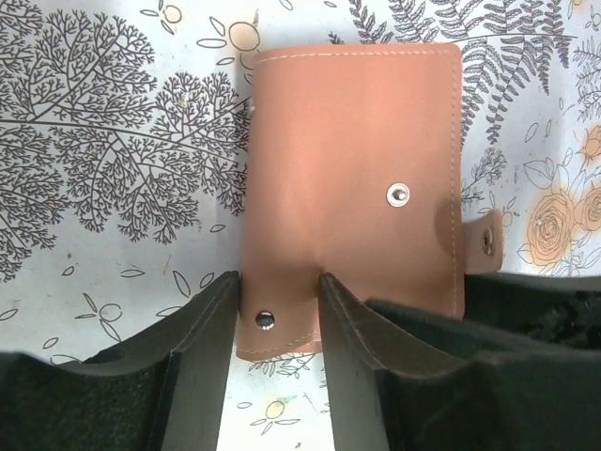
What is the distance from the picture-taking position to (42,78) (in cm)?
11.5

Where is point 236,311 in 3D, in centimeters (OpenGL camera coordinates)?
(-2.3, -3.1, -14.5)

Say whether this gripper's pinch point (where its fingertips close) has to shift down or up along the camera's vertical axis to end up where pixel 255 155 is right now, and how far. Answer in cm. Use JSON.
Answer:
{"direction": "up", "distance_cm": 4.3}

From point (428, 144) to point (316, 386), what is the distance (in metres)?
0.11

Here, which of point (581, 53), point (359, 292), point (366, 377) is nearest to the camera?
point (366, 377)

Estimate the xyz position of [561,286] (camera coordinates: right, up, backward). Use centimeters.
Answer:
(9.8, -2.3, -15.5)

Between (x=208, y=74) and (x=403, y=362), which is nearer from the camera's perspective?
(x=403, y=362)

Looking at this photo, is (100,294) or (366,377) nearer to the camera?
(366,377)

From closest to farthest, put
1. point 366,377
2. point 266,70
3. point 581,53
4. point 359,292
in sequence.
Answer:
point 366,377, point 266,70, point 359,292, point 581,53

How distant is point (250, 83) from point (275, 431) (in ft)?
0.47

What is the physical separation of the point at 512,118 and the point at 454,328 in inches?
5.24

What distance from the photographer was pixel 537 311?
0.16 m

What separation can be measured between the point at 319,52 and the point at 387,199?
0.184 ft

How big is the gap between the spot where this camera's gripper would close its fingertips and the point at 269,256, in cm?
1.5

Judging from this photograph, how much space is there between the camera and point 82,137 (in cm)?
12.2

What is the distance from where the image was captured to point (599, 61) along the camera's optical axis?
0.23 meters

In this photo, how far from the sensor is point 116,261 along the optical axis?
0.433 feet

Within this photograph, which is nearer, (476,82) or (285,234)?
(285,234)

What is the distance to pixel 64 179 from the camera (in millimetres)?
122

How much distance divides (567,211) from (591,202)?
22 mm

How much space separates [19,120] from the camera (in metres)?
0.11

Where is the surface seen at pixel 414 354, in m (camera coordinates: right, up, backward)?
(0.021, -0.024, -0.076)

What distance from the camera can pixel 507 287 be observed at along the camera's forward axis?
0.520 feet

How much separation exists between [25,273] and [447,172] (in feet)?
0.49

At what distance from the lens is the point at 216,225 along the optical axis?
14.6 centimetres

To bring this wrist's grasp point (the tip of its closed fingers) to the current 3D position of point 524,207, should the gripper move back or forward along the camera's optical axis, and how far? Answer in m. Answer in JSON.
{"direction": "forward", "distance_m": 0.070}

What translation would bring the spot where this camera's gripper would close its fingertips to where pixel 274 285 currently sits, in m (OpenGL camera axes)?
(-0.001, -0.001, 0.007)
